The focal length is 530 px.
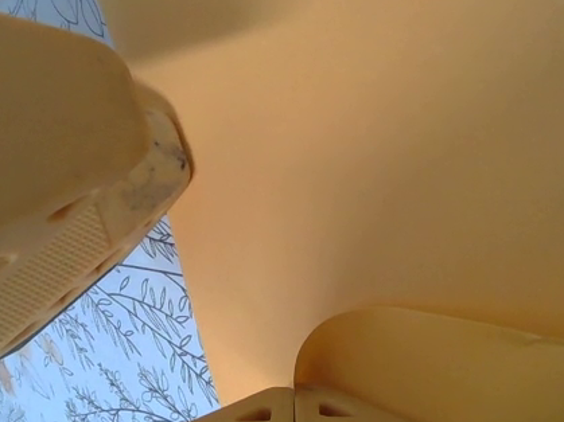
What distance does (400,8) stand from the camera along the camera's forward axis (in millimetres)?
65

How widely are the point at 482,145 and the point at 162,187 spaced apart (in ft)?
0.20

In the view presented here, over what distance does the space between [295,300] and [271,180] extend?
2.2 centimetres

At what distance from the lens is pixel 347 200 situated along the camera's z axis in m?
0.08

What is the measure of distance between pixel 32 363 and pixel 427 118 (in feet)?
0.67

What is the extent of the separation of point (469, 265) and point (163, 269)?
0.246ft

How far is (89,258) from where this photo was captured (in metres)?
0.10

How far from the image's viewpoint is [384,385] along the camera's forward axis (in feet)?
0.26

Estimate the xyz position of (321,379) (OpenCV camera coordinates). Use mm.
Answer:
(7, 29, 89)

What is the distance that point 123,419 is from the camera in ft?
0.54

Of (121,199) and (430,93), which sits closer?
(430,93)

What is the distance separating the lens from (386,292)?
0.257 ft

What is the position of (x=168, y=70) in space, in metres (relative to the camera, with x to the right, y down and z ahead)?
(-0.021, -0.027, 0.101)

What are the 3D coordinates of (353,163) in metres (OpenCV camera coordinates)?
(0.010, -0.007, 0.077)

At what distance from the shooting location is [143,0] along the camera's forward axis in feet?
0.33

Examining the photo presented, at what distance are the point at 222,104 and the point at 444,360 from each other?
55 millimetres

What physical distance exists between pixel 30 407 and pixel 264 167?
209mm

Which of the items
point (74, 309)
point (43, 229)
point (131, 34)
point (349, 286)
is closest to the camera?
point (43, 229)

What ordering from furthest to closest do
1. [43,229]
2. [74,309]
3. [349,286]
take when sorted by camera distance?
[74,309]
[349,286]
[43,229]

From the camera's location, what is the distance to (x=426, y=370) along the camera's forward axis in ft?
0.24

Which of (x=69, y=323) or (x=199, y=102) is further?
(x=69, y=323)

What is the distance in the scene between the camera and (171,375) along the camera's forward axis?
0.13 meters

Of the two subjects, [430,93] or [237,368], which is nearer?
[430,93]
